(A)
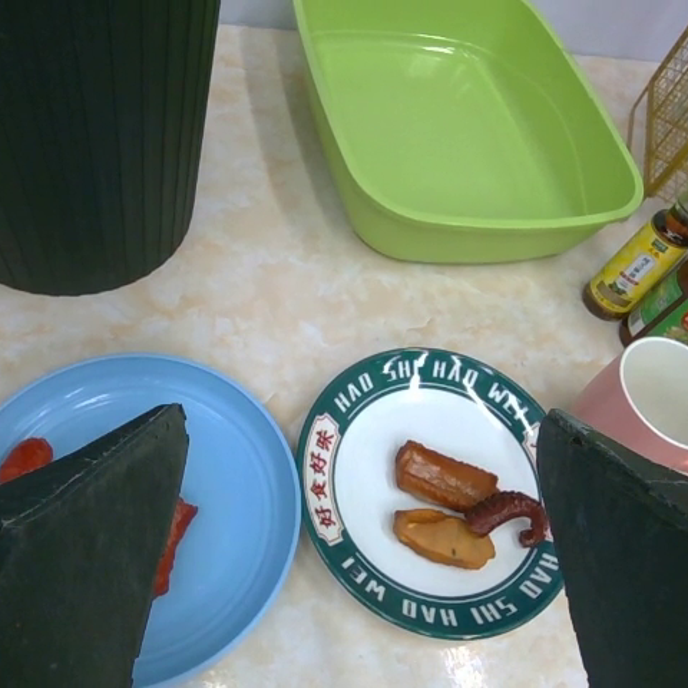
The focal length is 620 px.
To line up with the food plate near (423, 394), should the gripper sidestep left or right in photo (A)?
Right
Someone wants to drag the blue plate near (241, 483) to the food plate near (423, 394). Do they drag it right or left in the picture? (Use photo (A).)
Right
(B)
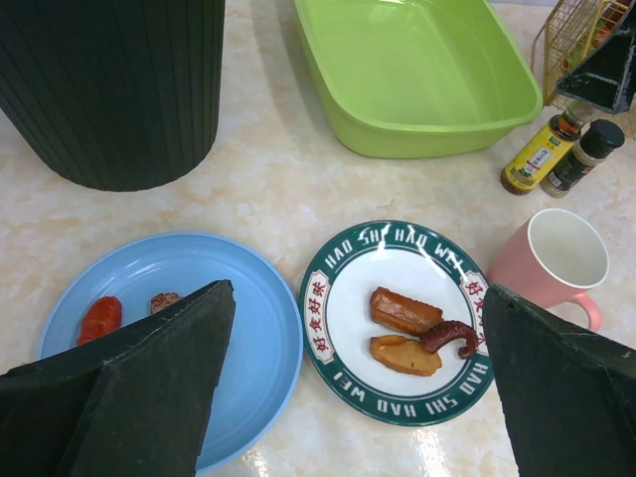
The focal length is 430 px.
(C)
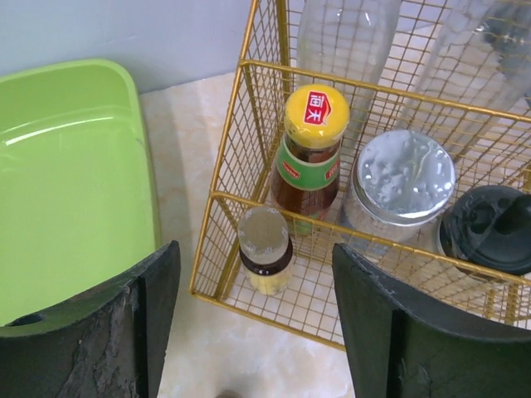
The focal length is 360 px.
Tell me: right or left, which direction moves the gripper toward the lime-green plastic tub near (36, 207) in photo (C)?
Left
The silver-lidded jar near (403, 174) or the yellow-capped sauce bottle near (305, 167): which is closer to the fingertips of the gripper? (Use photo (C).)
The yellow-capped sauce bottle
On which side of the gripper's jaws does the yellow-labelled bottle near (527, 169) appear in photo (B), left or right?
Right
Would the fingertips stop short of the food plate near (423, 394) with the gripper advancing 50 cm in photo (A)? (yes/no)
No
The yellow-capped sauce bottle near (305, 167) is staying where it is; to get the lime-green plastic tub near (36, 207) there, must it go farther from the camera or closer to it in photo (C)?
Closer
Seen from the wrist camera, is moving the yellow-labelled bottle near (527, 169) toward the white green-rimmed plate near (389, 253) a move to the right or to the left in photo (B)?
Left
